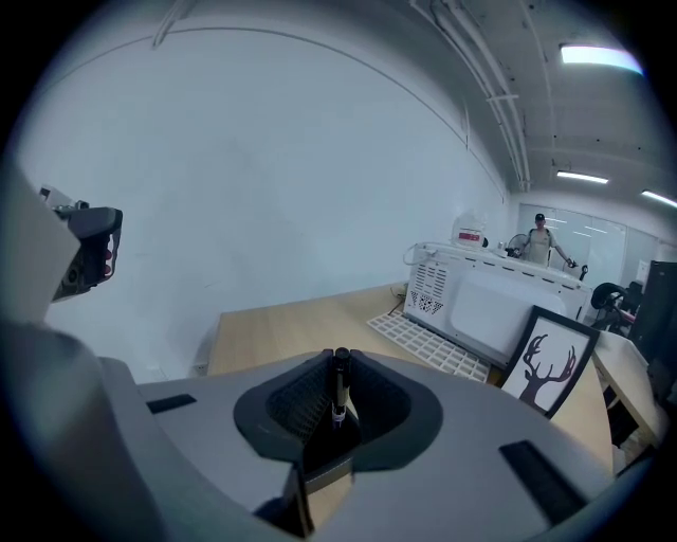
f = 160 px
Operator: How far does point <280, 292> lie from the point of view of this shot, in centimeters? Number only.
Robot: 75.4
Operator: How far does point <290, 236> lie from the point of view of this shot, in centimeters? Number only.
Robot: 70.4
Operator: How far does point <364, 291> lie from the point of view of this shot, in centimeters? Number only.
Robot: 79.2
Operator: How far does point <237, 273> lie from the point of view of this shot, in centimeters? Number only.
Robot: 62.9
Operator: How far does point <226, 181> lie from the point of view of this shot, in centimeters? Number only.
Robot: 50.7
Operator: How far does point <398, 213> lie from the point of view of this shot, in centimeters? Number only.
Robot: 99.1
